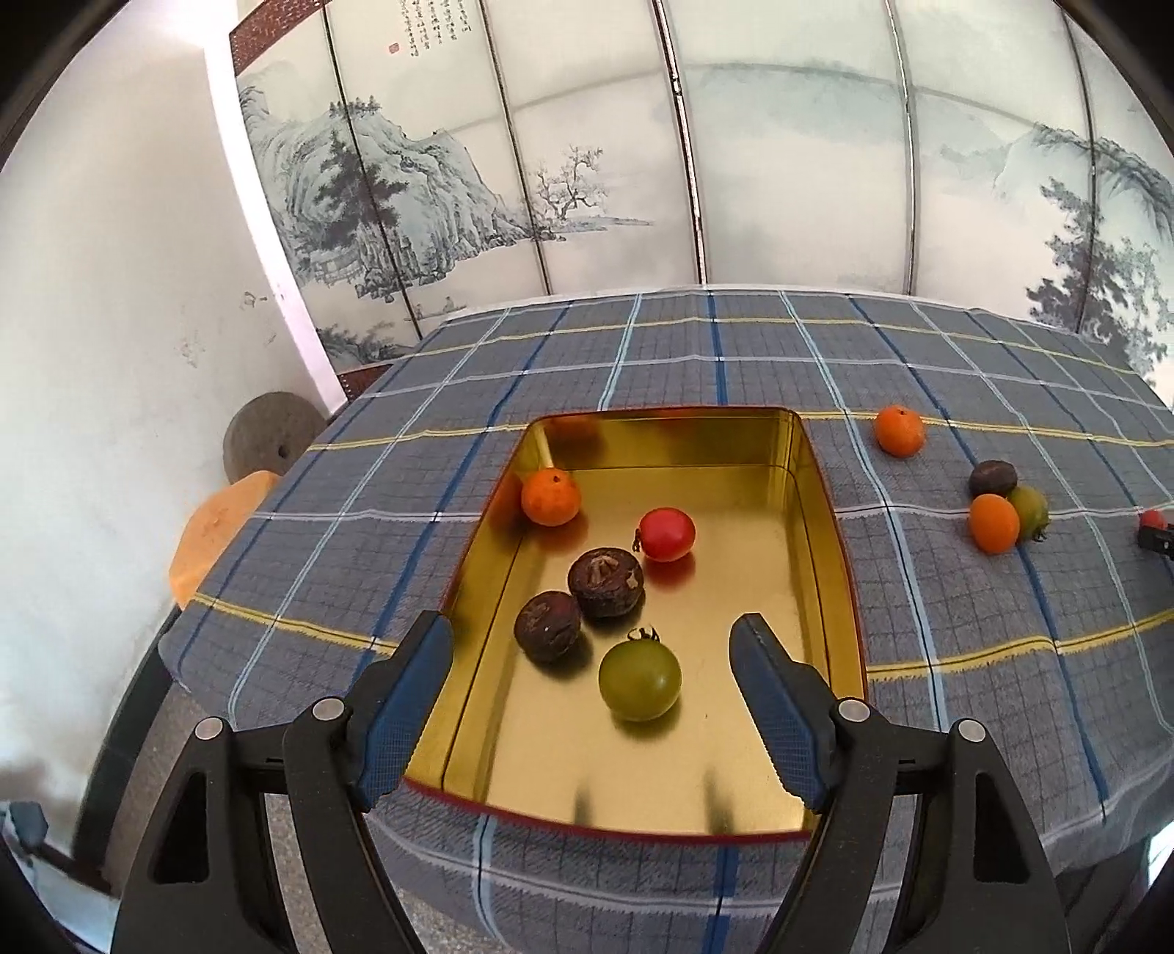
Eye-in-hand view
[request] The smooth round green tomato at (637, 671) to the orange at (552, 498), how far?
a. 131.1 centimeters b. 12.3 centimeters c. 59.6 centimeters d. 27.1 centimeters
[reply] b. 12.3 centimeters
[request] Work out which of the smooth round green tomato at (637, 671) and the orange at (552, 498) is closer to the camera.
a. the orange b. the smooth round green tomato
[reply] b. the smooth round green tomato
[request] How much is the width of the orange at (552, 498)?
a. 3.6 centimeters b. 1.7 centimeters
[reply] a. 3.6 centimeters
